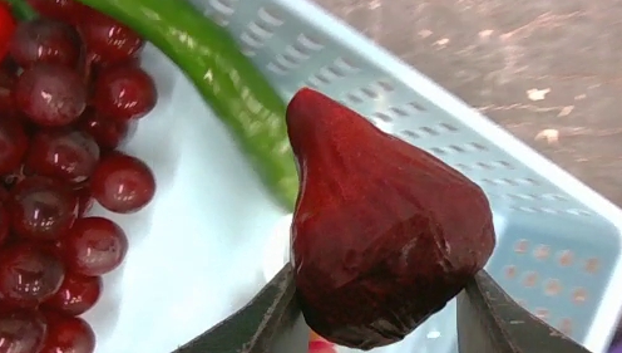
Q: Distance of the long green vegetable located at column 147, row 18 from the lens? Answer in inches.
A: 7.4 inches
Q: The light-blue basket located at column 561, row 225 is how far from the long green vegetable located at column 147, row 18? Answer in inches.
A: 7.5 inches
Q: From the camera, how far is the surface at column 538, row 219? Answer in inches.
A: 9.9 inches
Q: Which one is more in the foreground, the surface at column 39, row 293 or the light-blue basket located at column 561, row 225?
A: The surface at column 39, row 293
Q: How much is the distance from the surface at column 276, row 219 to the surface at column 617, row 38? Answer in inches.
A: 9.1 inches
